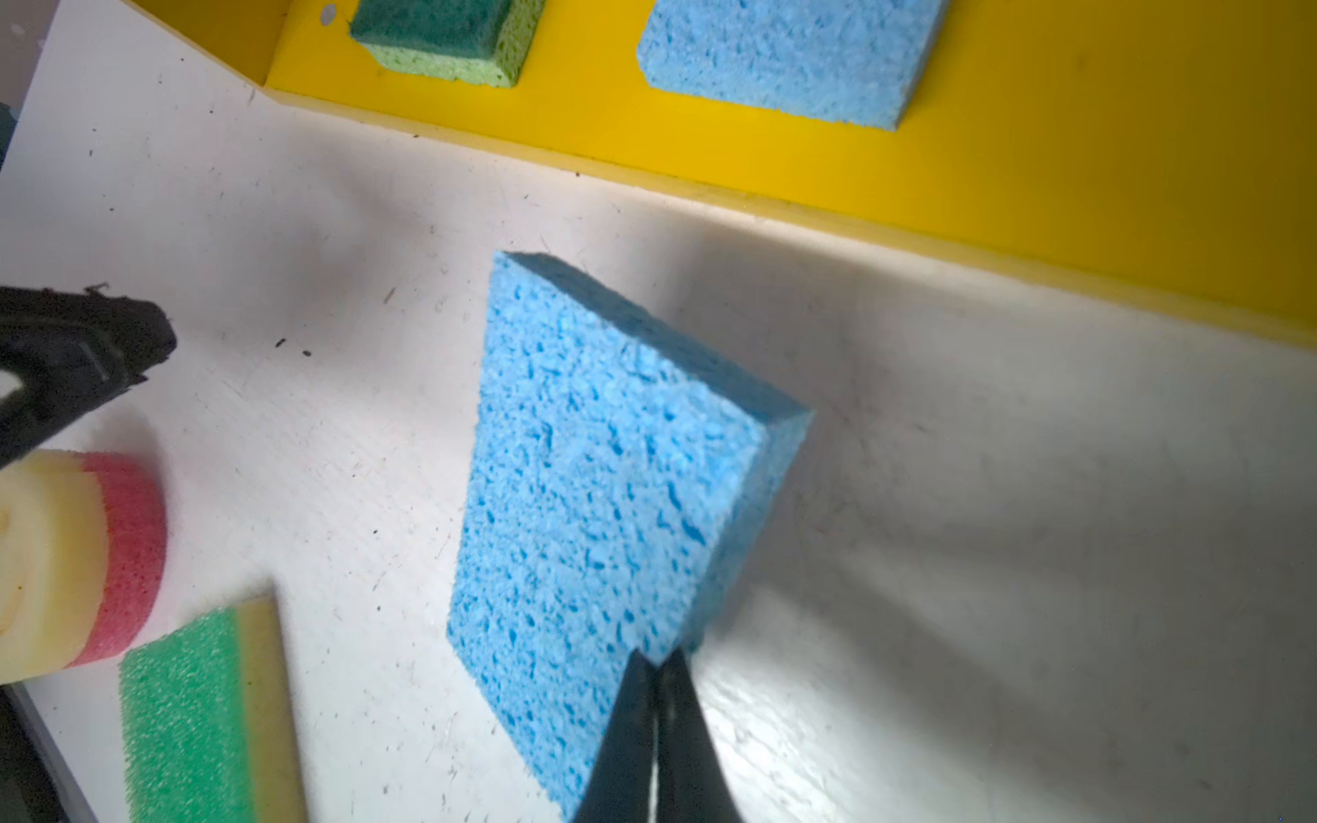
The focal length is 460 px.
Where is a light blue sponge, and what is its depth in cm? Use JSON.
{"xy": [830, 61], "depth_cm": 11.5}
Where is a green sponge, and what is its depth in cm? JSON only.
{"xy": [436, 38], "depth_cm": 15.6}
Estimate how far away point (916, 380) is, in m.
0.124
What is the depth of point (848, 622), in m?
0.124
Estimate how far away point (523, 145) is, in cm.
16.3
